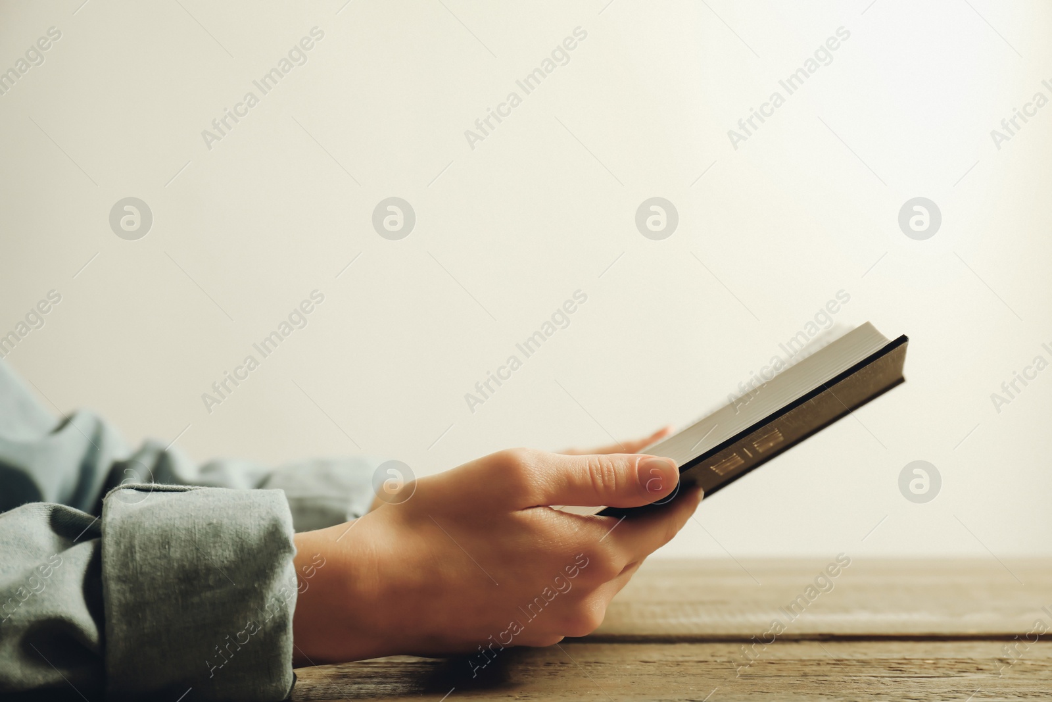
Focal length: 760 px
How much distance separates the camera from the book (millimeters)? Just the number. 285
